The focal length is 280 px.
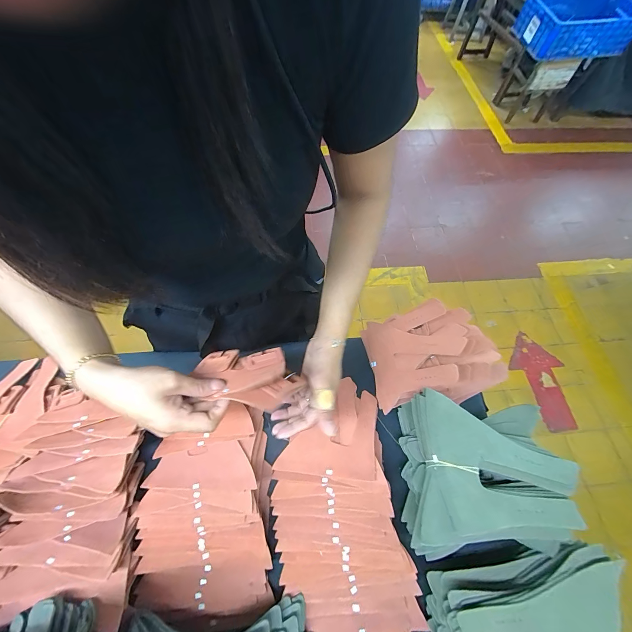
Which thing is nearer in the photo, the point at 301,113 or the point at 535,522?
the point at 301,113

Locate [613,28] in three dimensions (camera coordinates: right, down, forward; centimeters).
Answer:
(167.7, -162.2, 160.0)

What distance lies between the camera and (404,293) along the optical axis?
59.42 inches

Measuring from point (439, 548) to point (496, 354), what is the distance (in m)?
0.327

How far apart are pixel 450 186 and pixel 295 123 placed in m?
2.051

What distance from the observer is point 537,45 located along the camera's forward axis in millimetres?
1674

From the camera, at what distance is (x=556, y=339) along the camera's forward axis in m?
1.420

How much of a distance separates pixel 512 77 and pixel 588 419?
2293 mm

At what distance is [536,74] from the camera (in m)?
1.842

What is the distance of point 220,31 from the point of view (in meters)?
0.138

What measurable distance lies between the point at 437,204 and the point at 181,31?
6.402ft

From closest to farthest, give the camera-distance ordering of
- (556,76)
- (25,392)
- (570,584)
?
1. (570,584)
2. (25,392)
3. (556,76)

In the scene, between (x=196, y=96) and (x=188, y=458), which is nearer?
(x=196, y=96)

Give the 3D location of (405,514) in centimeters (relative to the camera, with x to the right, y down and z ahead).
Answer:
(12.9, 28.4, 40.7)

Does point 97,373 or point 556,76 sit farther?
point 556,76

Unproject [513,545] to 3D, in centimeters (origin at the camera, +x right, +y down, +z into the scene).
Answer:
(27.1, 31.5, 38.9)

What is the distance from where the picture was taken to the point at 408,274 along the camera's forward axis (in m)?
1.549

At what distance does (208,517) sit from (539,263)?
1.910 m

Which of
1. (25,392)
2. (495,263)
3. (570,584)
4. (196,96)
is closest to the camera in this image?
(196,96)

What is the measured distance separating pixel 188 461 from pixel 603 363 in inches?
69.18

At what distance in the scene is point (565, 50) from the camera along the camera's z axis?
1.688 meters

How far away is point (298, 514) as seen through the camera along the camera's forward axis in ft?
1.339

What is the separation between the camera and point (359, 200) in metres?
0.356
